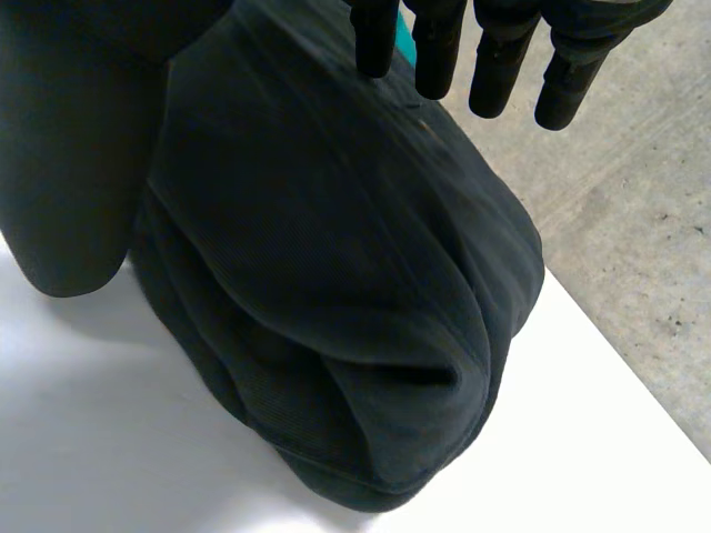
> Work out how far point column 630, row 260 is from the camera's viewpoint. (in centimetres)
It's roughly 57.1 cm from the lens.
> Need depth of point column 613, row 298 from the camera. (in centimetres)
About 57.9 cm from the camera.
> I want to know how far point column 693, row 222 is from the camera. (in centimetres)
It's about 53.4 cm away.
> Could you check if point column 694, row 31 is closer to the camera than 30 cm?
No.
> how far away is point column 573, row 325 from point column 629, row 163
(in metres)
Estimated: 0.264 m.
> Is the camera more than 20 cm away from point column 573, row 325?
Yes.
